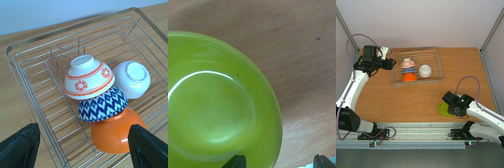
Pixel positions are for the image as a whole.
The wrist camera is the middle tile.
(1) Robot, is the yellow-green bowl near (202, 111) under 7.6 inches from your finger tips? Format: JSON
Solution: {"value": true}
